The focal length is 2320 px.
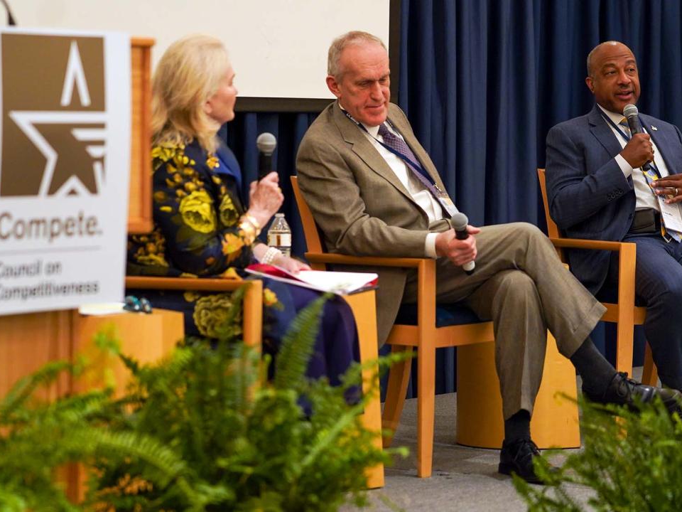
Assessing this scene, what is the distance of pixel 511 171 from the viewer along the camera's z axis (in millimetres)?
9745

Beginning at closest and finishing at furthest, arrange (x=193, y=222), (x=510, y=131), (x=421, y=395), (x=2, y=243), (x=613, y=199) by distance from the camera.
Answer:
(x=2, y=243)
(x=193, y=222)
(x=421, y=395)
(x=613, y=199)
(x=510, y=131)

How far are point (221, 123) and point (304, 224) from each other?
129cm

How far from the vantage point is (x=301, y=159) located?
6802mm

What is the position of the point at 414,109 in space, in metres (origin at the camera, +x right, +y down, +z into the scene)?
(0.29, -0.58, 9.09)

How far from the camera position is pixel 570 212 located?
25.5 feet

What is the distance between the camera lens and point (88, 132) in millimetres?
3284

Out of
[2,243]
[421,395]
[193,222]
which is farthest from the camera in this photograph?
[421,395]

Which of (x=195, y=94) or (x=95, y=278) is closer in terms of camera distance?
(x=95, y=278)

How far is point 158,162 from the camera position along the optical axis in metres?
5.13

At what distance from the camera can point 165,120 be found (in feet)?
17.4

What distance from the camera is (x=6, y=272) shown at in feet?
10.3

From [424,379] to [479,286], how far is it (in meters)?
0.37

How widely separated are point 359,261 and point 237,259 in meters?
1.31

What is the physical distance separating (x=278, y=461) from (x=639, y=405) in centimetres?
86

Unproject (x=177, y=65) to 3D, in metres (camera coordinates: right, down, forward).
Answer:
(-0.37, -0.43, 5.28)

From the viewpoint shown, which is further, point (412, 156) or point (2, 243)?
point (412, 156)

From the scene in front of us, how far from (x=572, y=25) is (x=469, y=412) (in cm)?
336

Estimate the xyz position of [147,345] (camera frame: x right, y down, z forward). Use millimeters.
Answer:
(-351, 162, 4206)

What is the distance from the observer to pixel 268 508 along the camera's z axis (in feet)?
9.25

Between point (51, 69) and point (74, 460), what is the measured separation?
2.09 ft

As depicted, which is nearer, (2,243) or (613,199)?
(2,243)

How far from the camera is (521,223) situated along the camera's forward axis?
22.1 ft
